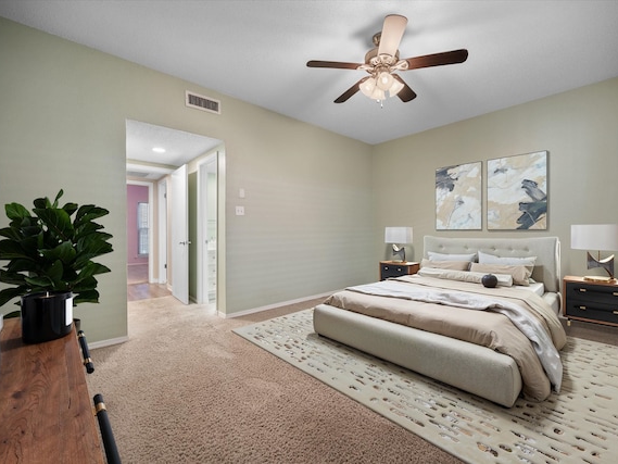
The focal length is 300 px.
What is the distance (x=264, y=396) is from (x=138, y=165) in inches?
169

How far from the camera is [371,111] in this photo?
13.4ft

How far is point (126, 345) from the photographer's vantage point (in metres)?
2.91

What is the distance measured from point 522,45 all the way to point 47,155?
426cm

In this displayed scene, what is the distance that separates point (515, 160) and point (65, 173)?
498 centimetres

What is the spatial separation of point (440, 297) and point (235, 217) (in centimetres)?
253

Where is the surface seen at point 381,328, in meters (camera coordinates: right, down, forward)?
(0.59, 0.77, 2.36)

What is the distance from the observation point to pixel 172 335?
10.3 ft

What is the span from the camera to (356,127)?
15.5 ft

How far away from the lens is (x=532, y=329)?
1.97 m

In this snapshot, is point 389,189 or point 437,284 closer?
point 437,284

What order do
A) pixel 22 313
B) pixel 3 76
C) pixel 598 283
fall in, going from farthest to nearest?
pixel 598 283 → pixel 3 76 → pixel 22 313

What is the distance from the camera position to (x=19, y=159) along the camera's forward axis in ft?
8.28

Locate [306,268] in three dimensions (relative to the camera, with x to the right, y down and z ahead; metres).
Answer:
(-0.02, 0.57, 4.58)

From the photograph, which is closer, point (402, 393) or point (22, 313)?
point (22, 313)

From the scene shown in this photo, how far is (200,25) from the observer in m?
2.46

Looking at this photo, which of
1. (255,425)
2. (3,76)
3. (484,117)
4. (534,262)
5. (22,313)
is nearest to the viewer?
(22,313)

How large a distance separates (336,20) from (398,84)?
2.34 ft

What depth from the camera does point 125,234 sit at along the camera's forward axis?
300 centimetres

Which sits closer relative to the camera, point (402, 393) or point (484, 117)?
point (402, 393)

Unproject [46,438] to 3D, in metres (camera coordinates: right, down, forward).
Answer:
(-0.56, 0.44, 0.66)

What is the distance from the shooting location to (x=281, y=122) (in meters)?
4.24

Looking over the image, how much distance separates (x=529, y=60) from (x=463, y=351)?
9.33 ft
